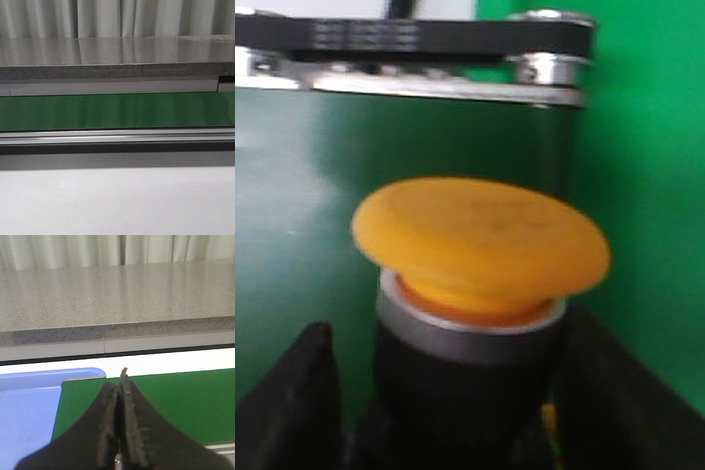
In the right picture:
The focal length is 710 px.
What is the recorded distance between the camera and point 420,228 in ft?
0.34

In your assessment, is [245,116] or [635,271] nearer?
[245,116]

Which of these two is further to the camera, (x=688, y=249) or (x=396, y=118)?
(x=688, y=249)

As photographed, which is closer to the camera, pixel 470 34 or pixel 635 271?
pixel 470 34

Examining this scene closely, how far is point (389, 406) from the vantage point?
0.10 metres

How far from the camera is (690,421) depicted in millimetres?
84

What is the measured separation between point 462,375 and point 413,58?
13.1cm

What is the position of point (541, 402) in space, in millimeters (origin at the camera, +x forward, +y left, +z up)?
(108, -10, -24)

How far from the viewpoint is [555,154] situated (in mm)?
205

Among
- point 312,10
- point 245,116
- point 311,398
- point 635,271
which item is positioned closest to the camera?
point 311,398

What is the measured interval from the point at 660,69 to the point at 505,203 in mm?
179

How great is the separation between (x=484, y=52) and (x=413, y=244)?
0.12 metres

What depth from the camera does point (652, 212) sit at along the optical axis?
10.88 inches

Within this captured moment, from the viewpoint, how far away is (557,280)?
0.328 ft

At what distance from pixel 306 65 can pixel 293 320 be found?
0.242 ft

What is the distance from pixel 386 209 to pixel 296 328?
0.10 meters

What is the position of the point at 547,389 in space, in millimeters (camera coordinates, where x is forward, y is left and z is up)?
(108, -11, -23)

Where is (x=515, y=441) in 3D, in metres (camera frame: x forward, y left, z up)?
(0.107, -0.006, -0.030)

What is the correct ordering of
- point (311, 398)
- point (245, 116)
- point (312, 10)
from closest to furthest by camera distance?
1. point (311, 398)
2. point (245, 116)
3. point (312, 10)

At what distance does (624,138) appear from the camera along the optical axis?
0.896 ft

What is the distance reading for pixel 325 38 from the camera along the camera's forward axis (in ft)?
0.67

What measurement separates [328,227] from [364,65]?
0.05m

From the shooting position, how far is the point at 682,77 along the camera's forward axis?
274mm
